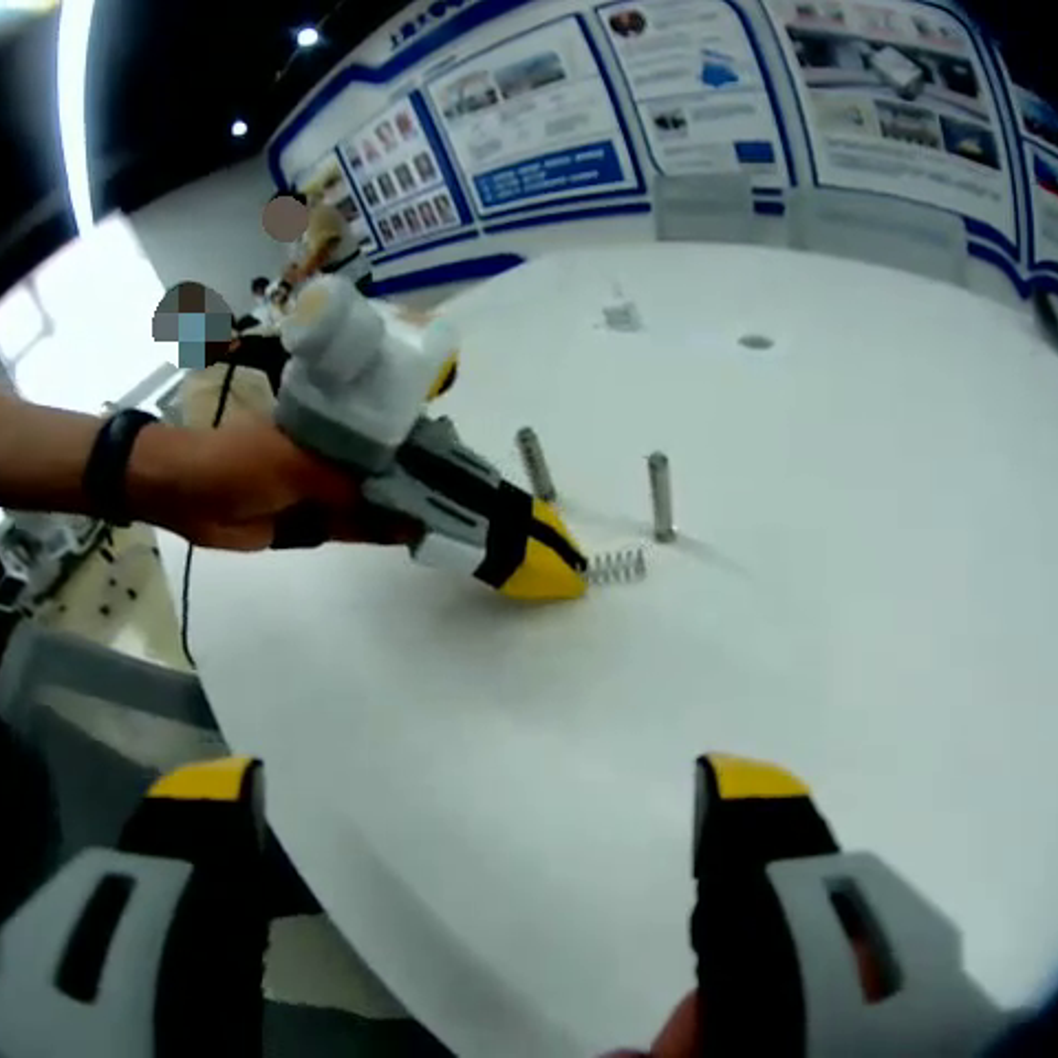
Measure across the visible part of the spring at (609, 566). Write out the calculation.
Actual size: about 3.3 cm
Opposite edges: (588, 568), (643, 564)
Size in the image = sqrt((643 - 588)^2 + (568 - 564)^2) = 55 px
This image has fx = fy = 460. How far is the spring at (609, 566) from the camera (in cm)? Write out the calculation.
Distance from the camera = focal length * actual size / size in the image = 460 * 3.3 / 55 = 27.6 cm
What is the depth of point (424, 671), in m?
0.255
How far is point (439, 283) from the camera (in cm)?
305.0
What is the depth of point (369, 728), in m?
0.238
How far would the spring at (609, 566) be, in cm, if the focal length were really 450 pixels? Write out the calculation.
Distance from the camera = focal length * actual size / size in the image = 450 * 3.3 / 55 = 27.0 cm
